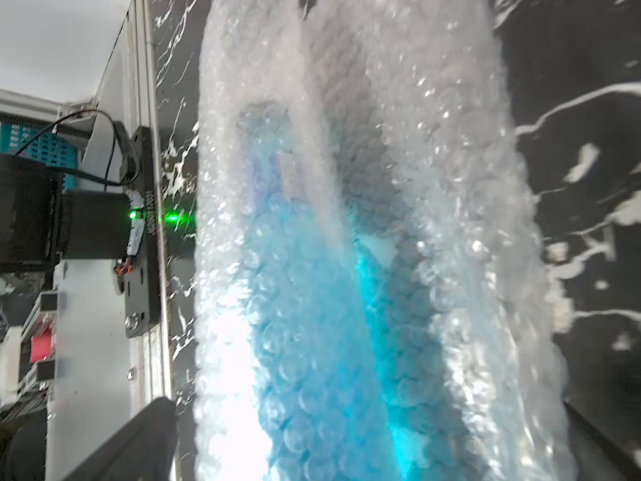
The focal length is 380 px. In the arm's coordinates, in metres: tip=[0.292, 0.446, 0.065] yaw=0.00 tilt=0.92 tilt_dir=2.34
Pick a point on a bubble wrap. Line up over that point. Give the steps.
Bubble wrap: pixel (433, 376)
Spot straight below the gripper: (450, 378)
Error right in the picture ≈ -0.007 m
Error up in the picture ≈ 0.000 m
Picture right, in the arm's axes = (cos(yaw), sin(yaw)) = (cos(0.00), sin(0.00)) = (1.000, 0.000)
Picture up, in the arm's axes = (-sin(yaw), cos(yaw)) = (0.000, 1.000)
Move = error right × picture right + error up × picture up = -0.007 × (1.000, 0.000) + 0.000 × (0.000, 1.000) = (-0.007, 0.000) m
New position = tip + move = (0.292, 0.446) + (-0.007, 0.000) = (0.285, 0.446) m
Distance to move = √((-0.007)² + 0.000²) = 0.007 m
Lined up already (within 0.02 m)? 0.007 < 0.02, so yes
